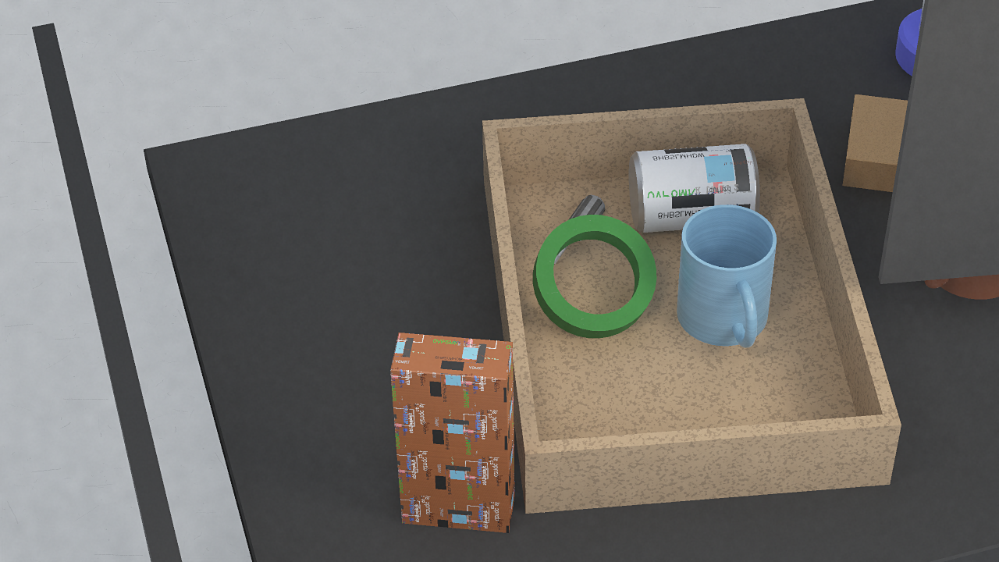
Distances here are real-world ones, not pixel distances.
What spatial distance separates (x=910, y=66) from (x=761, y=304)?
1.298 ft

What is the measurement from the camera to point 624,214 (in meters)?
1.914

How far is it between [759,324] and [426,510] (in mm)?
351

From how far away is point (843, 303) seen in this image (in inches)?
69.20

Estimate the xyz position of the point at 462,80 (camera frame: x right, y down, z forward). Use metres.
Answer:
(-0.062, -0.338, 3.468)

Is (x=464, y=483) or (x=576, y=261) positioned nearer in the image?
(x=464, y=483)

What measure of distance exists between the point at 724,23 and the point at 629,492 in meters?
2.016

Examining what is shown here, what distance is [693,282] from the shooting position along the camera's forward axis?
1760 mm

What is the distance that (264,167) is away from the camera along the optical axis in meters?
1.970

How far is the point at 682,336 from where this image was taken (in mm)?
1804

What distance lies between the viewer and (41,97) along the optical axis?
135.82 inches

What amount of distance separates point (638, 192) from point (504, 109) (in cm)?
23.1

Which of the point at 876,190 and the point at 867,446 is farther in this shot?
the point at 876,190

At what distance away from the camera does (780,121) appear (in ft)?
6.290

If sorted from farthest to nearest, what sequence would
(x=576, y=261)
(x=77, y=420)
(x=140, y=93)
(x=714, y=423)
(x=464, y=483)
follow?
(x=140, y=93) > (x=77, y=420) > (x=576, y=261) > (x=714, y=423) > (x=464, y=483)

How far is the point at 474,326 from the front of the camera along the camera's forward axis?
5.973ft

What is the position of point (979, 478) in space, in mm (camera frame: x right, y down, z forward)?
(395, 162, 1693)
